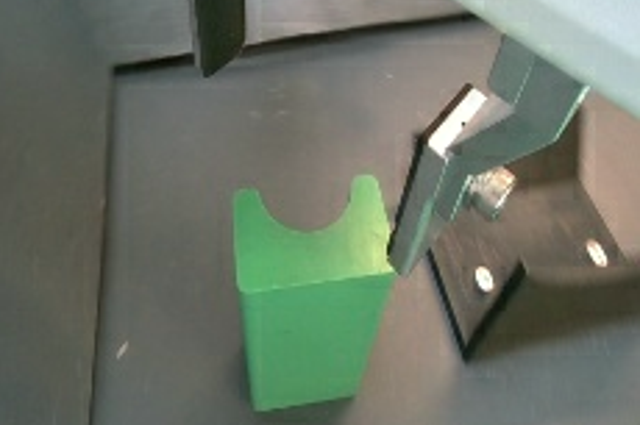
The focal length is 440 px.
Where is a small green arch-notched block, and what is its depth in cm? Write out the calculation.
Pixel: (313, 301)
Edge pixels: (242, 301), (391, 284)
Span in the image = sqrt((391 - 242)**2 + (301 - 284)**2) = 150 px
Real span ~ 5.6 cm
Distance from the camera = focal length * real span / span in the image = 440 * 5.6 / 150 = 16.4 cm
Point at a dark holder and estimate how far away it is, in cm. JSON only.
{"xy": [549, 284], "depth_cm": 19.7}
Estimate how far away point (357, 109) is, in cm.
33.8
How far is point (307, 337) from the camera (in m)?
0.183
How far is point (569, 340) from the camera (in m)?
0.253
